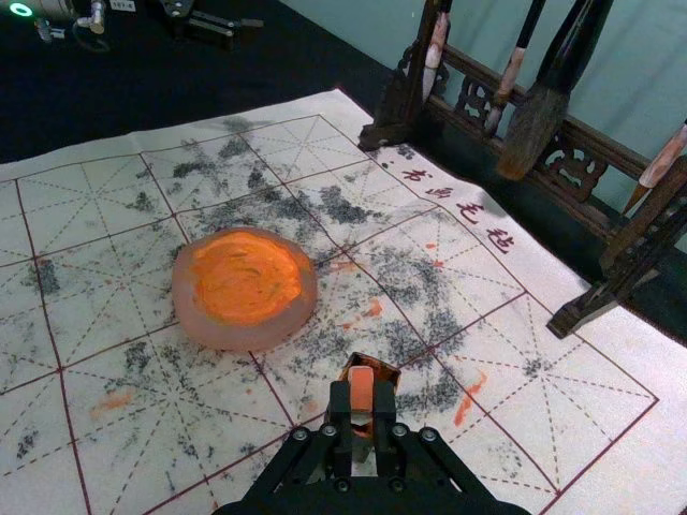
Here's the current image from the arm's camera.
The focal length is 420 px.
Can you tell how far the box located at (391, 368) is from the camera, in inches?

8.5 inches or so.

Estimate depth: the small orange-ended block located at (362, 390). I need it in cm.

That's 15.5 centimeters.

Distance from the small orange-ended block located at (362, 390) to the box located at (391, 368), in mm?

Looks like 65 millimeters.

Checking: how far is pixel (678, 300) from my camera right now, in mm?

Close to 315 millimeters.

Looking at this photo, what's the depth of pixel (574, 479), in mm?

It's 220 millimeters away.

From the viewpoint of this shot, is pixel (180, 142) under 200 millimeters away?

No.

